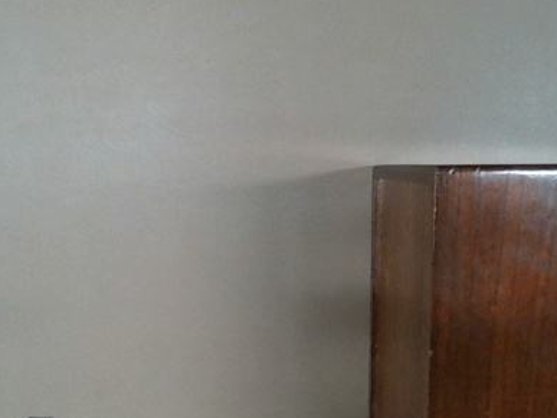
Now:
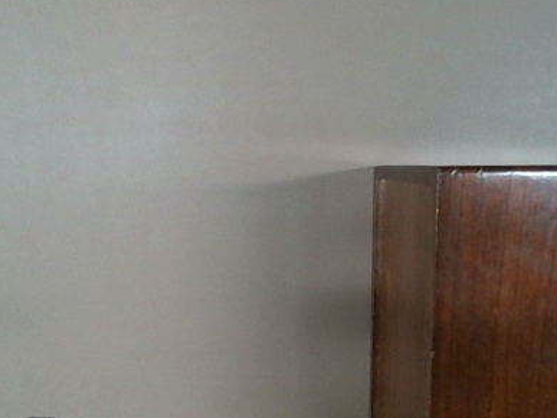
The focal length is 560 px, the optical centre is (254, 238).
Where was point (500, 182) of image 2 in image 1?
[497, 181]
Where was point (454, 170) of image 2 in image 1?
[451, 169]
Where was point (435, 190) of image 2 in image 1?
[432, 189]
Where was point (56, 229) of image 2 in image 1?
[56, 229]
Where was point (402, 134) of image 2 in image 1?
[400, 134]
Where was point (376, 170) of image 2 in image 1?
[374, 170]
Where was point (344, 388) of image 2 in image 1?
[343, 387]
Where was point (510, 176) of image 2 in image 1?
[507, 175]
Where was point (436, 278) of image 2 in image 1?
[434, 277]
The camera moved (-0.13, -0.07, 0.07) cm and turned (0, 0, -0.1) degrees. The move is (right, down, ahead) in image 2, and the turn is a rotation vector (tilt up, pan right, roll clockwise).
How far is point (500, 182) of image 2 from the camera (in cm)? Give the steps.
In image 1: (497, 181)
Lens distortion: small
Without the rotation = (497, 181) rotated by (0, 0, 0.1) degrees = (497, 181)
Disparity in x = 497 - 500 = -3 px, too small to triangulate
Depth ≈ 32.6 cm
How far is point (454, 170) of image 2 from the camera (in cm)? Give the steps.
In image 1: (451, 169)
Lens distortion: small
Without the rotation = (451, 169) rotated by (0, 0, 0.1) degrees = (451, 169)
Disparity in x = 451 - 454 = -3 px, too small to triangulate
Depth ≈ 32.7 cm
